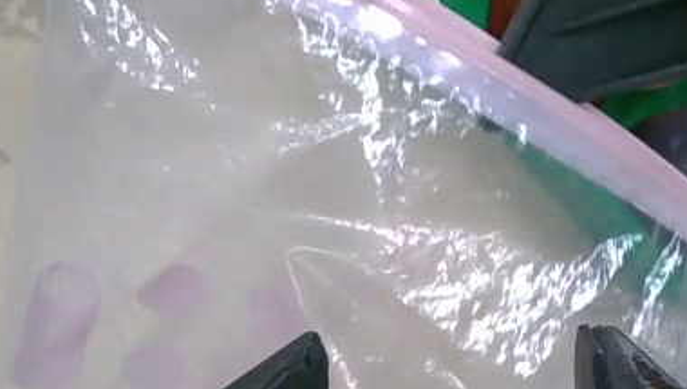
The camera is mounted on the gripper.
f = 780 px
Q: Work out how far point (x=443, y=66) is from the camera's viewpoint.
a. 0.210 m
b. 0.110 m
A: a
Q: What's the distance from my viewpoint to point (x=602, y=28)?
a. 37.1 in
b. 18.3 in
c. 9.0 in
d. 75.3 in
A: c
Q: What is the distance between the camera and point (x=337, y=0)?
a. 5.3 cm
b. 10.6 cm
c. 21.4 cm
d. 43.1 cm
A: c
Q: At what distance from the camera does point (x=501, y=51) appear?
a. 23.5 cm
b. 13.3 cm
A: a
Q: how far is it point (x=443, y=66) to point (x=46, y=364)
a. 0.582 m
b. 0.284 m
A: b
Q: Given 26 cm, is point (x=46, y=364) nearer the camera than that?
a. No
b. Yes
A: a
